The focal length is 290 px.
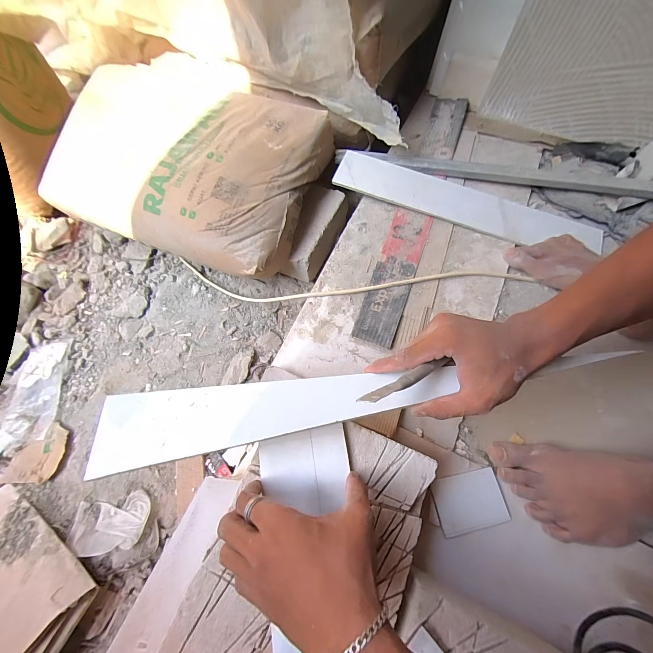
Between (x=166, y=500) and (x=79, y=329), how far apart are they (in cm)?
46.7

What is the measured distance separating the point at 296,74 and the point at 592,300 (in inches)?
23.52

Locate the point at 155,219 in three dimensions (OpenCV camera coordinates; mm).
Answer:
(-310, -194, 532)

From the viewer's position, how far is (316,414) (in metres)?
0.296

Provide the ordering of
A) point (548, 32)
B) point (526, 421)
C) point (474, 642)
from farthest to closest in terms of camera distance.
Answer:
point (548, 32)
point (526, 421)
point (474, 642)

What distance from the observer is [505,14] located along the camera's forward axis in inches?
22.92

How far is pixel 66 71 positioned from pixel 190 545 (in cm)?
139.3

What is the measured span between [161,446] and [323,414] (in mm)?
160

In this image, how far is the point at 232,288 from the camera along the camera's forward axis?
2.165ft

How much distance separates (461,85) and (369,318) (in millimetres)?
589

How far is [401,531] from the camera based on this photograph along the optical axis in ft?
1.021

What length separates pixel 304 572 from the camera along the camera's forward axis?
21.9 centimetres

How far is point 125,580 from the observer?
0.466m

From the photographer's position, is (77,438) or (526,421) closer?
(526,421)

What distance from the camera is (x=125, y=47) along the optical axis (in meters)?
0.883

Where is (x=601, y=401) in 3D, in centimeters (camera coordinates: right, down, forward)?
(40.9, 11.2, 43.7)

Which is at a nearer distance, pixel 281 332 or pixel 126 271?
pixel 281 332

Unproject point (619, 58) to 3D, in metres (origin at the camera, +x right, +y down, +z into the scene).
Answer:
(0.520, -0.476, 0.521)

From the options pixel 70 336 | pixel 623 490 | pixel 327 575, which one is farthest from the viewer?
pixel 70 336

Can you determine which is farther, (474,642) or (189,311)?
(189,311)

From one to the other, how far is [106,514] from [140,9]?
92.1 cm

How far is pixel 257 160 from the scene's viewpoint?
1.702ft

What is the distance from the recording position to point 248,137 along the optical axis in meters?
0.527
